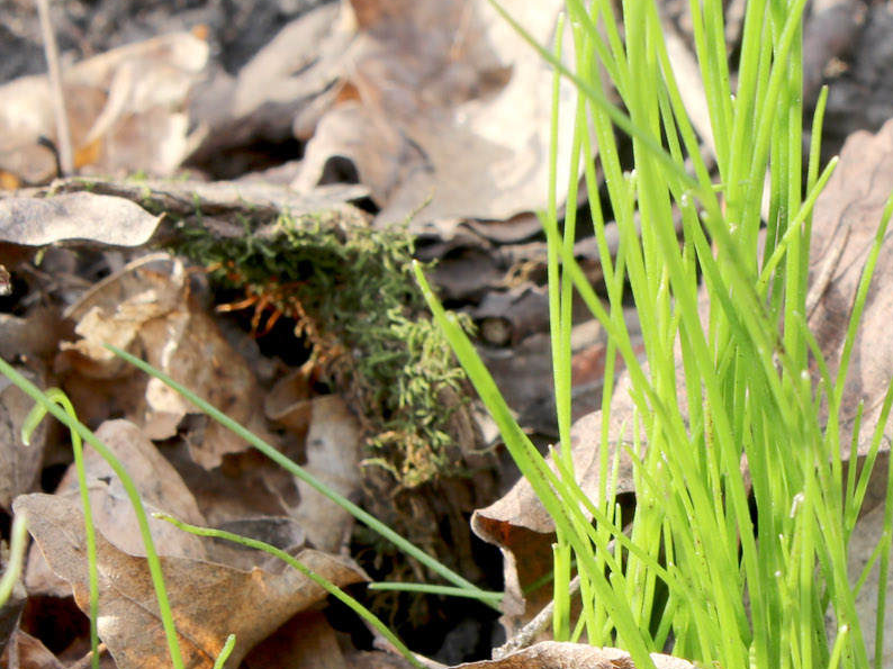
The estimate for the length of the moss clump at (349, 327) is 2.0 inches.
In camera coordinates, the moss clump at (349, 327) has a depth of 10.0 inches.
